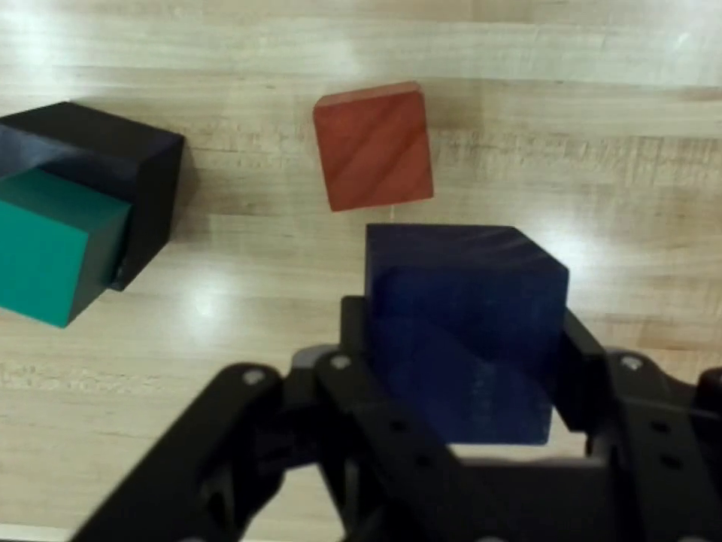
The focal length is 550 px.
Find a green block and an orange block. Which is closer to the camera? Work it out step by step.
Green block: pixel (43, 228), depth ~ 20.7 cm
Orange block: pixel (371, 121), depth ~ 24.2 cm
Depths: 20.7 < 24.2
Closer to the camera: green block
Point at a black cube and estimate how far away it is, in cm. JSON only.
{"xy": [93, 147], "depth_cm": 24.5}
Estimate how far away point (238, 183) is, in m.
0.31
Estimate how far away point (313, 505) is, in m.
0.41
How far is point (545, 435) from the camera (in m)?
0.15
